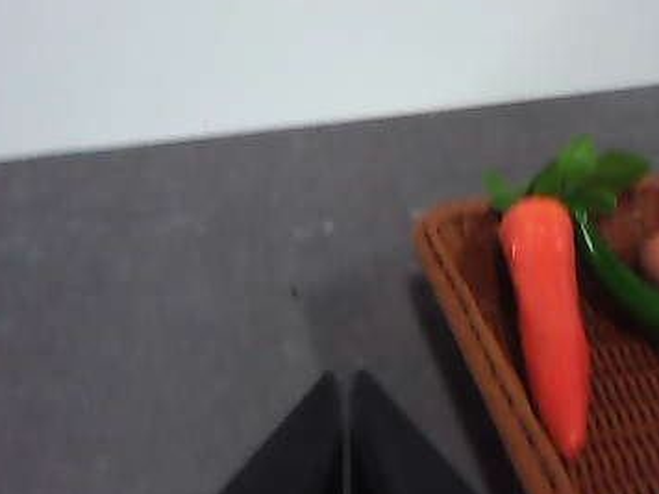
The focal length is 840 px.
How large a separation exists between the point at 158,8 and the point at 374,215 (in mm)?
261

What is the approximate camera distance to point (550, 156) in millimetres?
663

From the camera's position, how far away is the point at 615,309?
1.442ft

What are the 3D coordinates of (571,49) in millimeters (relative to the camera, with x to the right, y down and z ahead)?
(221, -181, 757)

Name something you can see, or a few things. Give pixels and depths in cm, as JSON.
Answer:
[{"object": "carrot", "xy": [550, 313], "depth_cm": 39.0}]

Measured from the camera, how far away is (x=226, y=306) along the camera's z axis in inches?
20.12

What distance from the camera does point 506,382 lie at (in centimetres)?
32.9

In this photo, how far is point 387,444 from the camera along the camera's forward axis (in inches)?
3.87

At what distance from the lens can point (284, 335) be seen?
47.9 cm

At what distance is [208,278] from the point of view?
1.775 ft

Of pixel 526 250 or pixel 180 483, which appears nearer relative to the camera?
pixel 180 483

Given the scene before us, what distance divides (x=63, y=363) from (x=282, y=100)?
34.9 centimetres

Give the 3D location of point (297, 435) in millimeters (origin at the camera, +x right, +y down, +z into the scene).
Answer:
(-4, 22, 102)

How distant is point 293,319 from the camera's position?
49.3cm

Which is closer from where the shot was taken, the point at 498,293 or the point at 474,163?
the point at 498,293

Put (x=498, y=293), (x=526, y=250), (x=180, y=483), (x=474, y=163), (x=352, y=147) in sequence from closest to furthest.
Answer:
1. (x=180, y=483)
2. (x=526, y=250)
3. (x=498, y=293)
4. (x=474, y=163)
5. (x=352, y=147)

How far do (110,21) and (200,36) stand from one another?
0.243ft

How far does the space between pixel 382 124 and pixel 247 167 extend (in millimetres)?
136
